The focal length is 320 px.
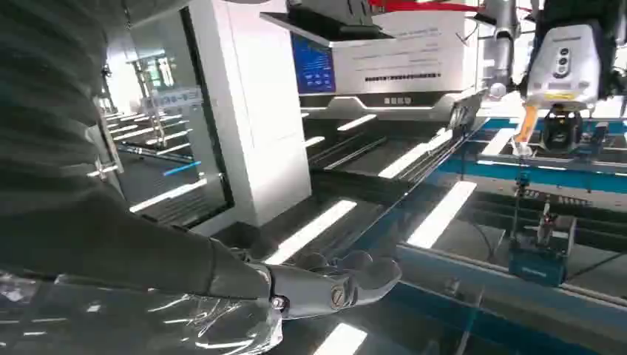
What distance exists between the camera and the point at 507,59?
5.537ft

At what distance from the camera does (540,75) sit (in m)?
1.527

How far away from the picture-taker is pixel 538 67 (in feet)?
4.992

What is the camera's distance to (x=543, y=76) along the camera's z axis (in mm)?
1522

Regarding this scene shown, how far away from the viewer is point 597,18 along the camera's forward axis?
4.529 feet

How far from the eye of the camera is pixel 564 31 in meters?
1.411

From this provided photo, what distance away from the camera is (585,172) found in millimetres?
3534

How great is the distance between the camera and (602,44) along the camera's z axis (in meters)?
1.386
